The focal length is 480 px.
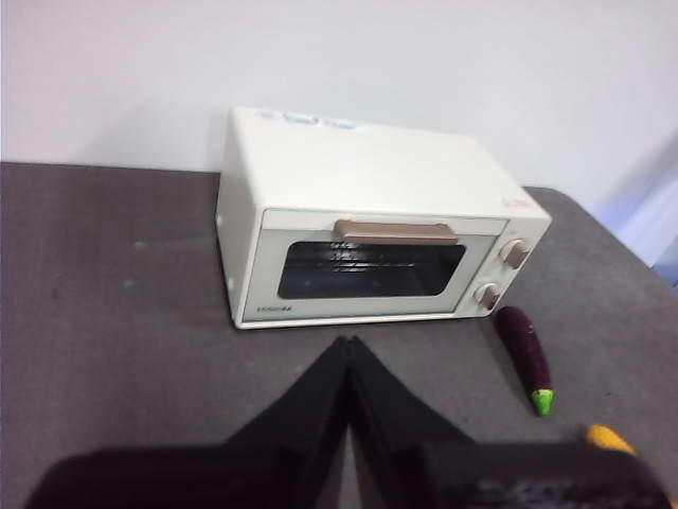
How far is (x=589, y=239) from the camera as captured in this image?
1.004 m

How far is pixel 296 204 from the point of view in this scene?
456 mm

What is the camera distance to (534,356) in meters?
0.633

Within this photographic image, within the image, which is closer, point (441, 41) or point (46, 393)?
point (46, 393)

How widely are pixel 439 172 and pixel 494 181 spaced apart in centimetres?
7.6

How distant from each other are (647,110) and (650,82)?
8.0 cm

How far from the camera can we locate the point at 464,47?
0.825 m

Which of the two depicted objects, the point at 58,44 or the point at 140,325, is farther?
the point at 58,44

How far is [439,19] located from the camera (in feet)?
2.540

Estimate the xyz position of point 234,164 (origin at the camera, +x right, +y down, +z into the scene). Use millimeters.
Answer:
(-130, -104, 556)

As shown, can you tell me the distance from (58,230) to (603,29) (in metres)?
0.971

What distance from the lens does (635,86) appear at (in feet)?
3.369

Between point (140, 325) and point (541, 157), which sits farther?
point (541, 157)

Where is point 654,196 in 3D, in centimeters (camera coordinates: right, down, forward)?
(86.2, -16.4, 135.7)

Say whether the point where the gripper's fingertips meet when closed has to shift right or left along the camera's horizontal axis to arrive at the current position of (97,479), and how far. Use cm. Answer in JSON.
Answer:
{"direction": "left", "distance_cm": 2.8}

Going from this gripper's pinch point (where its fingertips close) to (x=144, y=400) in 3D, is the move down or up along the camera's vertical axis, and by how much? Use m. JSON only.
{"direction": "down", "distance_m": 0.115}

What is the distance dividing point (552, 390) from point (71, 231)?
2.118ft

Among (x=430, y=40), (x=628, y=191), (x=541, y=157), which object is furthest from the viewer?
(x=628, y=191)

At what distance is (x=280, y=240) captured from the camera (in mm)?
479

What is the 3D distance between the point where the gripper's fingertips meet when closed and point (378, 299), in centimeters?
47.4

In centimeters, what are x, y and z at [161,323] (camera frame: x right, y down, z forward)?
(-21.4, 7.9, 55.6)

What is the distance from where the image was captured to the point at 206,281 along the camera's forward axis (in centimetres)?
62.3

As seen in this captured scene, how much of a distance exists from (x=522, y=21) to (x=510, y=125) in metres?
0.210

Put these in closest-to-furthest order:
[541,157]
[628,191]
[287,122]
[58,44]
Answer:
[287,122]
[58,44]
[541,157]
[628,191]

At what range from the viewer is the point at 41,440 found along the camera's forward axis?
1.397 feet

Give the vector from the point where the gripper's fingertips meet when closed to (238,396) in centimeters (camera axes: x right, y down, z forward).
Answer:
(-11.6, 12.0, 38.8)

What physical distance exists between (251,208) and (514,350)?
0.414 metres
